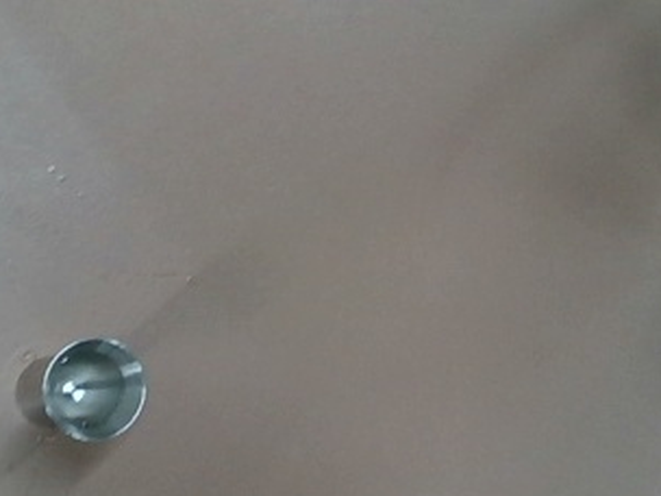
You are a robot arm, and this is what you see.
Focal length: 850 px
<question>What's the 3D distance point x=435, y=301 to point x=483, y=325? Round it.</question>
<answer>~5 cm</answer>
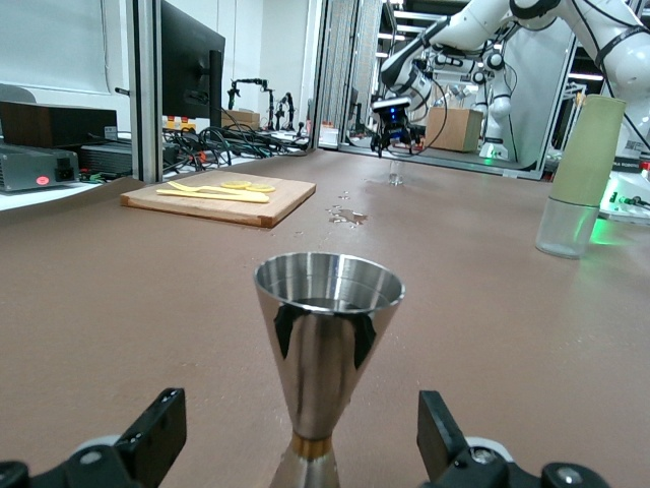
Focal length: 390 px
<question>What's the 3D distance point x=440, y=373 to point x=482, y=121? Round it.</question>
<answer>~332 cm</answer>
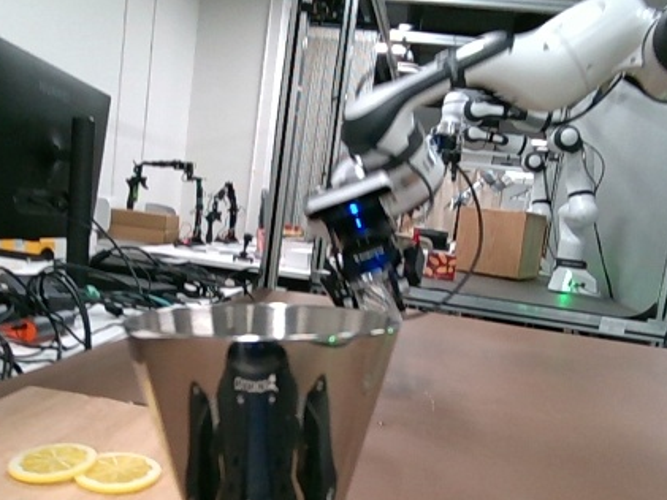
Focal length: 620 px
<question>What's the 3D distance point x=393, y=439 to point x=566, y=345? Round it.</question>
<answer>~83 cm</answer>
